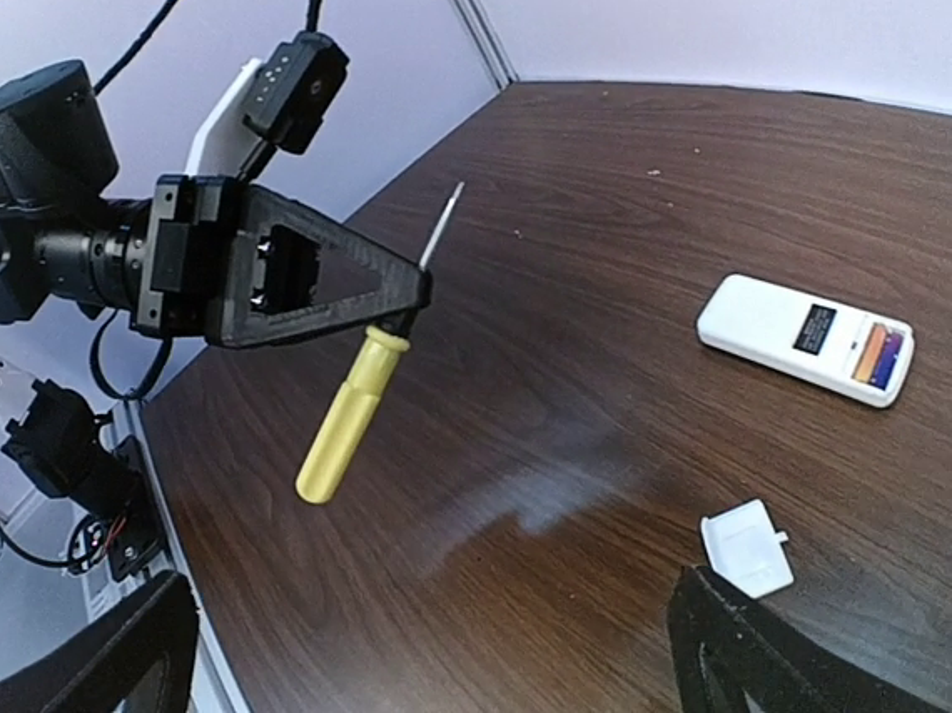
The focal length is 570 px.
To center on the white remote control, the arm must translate right.
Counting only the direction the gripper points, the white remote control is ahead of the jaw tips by 16.6 cm.
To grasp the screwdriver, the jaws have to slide left.
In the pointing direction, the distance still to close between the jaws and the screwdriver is 12.2 cm.
